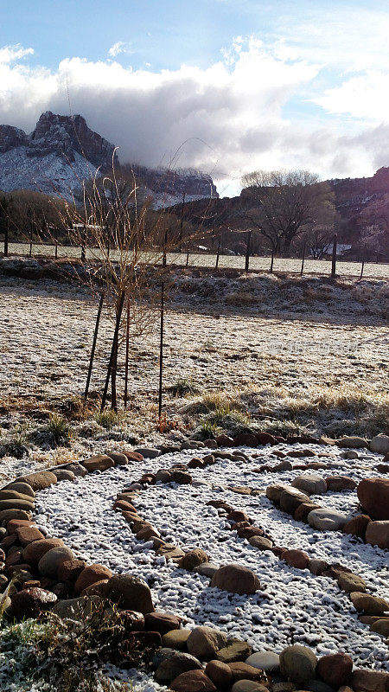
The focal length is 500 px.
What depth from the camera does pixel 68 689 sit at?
1994 millimetres

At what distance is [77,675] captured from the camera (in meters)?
2.07

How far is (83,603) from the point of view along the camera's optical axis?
2516 mm

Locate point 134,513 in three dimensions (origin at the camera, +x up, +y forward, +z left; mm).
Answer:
(-1186, 3578, 426)

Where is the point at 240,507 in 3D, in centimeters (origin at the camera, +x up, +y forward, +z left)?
(-121, 379, -35)

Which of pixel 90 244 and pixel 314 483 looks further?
pixel 90 244

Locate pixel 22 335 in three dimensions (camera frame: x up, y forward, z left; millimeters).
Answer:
(241, 11234, 3839)

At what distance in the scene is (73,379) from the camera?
800cm

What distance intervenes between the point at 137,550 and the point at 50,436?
2.54 meters

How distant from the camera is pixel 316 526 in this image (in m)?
3.50

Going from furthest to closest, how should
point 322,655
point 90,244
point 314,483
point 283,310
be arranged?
point 283,310 > point 90,244 > point 314,483 > point 322,655

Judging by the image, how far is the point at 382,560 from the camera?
10.2 ft

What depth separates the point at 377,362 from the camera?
35.6 feet

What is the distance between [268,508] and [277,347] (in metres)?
8.58

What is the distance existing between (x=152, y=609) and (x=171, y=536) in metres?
0.75

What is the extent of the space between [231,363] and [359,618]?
7494 mm

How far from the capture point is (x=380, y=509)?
3.56m

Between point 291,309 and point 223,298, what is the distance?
295cm

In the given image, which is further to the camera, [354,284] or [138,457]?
[354,284]

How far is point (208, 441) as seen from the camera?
5492mm

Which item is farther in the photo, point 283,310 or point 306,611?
point 283,310

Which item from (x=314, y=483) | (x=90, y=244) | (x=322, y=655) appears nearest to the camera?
(x=322, y=655)

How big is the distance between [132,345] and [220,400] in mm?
4940
